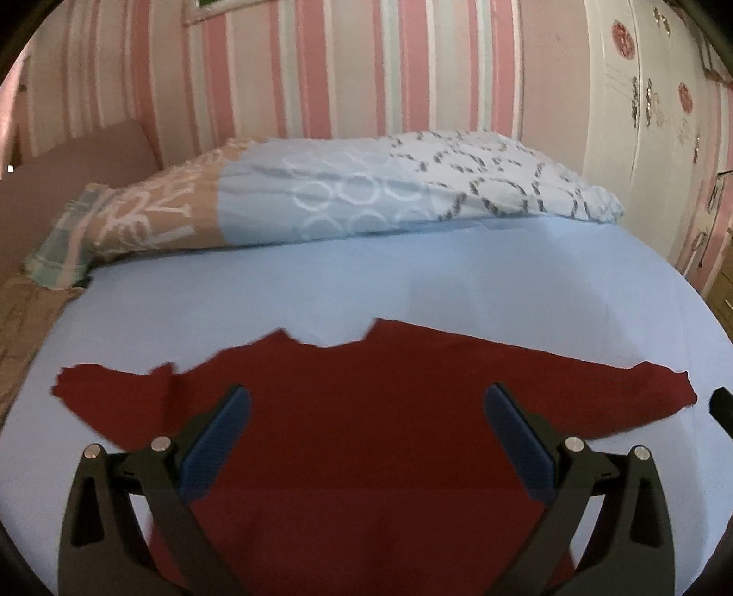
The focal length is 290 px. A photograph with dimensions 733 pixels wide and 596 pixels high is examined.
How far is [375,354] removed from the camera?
35.0 cm

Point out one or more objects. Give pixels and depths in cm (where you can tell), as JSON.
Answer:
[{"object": "light blue bed sheet", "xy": [412, 283], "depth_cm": 48.7}, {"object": "patterned folded duvet", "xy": [366, 191], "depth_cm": 60.0}, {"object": "brown cloth", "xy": [14, 329]}, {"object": "dark red long-sleeved sweater", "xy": [366, 441], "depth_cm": 25.8}]

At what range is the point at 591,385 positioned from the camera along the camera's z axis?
28.3cm

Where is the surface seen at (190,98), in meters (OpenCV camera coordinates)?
(-0.981, -1.120, 1.076)

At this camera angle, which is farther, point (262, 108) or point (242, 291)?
point (262, 108)

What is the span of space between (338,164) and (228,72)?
1.171 metres

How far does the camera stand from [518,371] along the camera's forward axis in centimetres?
31.9

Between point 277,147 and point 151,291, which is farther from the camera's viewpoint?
point 277,147

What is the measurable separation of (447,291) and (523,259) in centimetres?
21.3

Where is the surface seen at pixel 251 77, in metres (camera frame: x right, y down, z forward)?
(-0.602, -1.162, 1.077)

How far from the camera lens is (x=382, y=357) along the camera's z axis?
0.345 m

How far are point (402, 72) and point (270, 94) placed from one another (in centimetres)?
69.2

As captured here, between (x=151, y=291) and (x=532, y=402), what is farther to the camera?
(x=151, y=291)

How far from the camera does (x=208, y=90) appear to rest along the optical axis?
107.6cm

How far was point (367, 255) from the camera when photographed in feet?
1.860

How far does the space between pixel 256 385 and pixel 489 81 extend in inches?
69.20

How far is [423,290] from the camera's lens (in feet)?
1.548

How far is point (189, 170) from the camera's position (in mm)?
671
